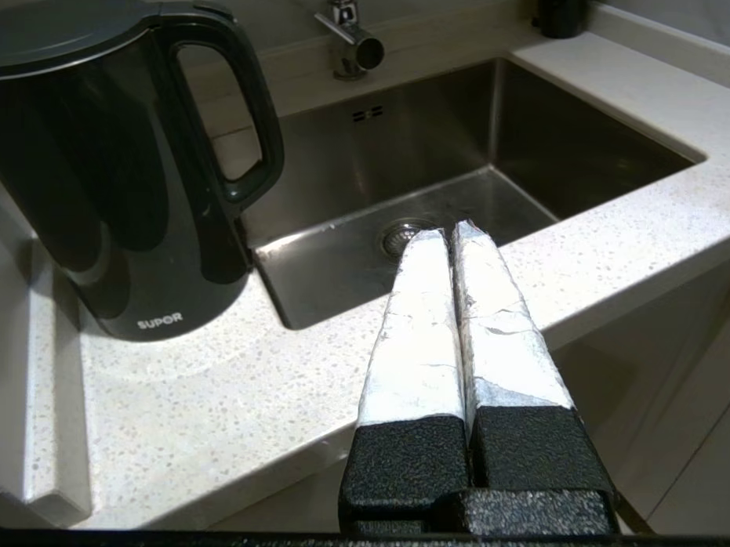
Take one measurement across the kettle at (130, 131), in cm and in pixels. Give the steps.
Actual size ≈ 18.6 cm
Edges: (24, 215), (248, 40)
Apparent size = √((248 - 24)² + (215 - 40)²) = 284 px
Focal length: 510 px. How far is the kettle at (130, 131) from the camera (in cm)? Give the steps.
Depth = focal length · actual size / apparent size = 510 · 18.6 / 284 = 33.4 cm
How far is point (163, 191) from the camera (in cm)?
35.3
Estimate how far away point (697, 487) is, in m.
0.807
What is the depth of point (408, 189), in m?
0.899
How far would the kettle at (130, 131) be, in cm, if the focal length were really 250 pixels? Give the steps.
Depth = focal length · actual size / apparent size = 250 · 18.6 / 284 = 16.4 cm
